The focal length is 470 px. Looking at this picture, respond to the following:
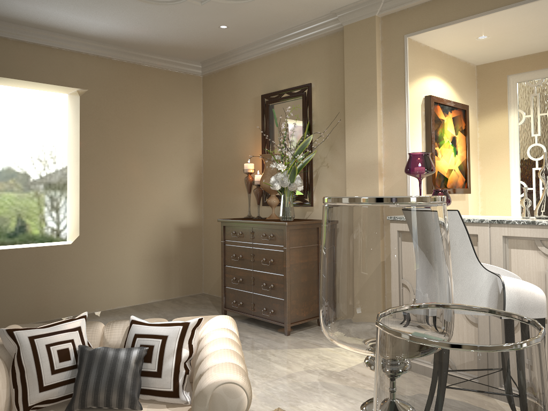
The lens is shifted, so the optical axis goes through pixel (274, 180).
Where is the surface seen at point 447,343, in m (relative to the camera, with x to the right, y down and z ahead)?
(0.21, 0.20, 0.58)

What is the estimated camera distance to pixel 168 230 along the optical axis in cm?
465

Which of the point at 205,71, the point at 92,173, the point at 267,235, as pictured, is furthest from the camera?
the point at 205,71

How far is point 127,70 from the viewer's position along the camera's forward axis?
14.5 ft

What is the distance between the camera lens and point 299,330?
138 inches

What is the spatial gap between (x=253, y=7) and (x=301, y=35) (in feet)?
1.86

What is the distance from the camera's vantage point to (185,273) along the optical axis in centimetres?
477

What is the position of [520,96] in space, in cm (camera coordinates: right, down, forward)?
(193, -66, 371)

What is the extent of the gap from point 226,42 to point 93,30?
1.12 m

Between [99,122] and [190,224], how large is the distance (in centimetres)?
134

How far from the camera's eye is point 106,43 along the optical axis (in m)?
4.23

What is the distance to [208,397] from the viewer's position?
3.88ft

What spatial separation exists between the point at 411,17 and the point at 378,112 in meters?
0.66

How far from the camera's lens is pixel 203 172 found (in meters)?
4.94

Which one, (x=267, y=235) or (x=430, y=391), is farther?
(x=267, y=235)

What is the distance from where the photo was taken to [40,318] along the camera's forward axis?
12.5ft

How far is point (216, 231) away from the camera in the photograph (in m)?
4.76

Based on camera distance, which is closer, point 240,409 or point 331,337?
point 331,337

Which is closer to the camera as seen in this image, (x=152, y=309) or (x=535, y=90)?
(x=535, y=90)

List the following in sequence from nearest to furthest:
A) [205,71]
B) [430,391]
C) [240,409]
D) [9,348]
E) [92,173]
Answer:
[430,391] → [240,409] → [9,348] → [92,173] → [205,71]

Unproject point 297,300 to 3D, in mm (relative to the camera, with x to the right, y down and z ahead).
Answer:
(174, 879, 3460)

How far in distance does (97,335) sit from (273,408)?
990mm

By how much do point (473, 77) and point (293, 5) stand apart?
1.63 metres
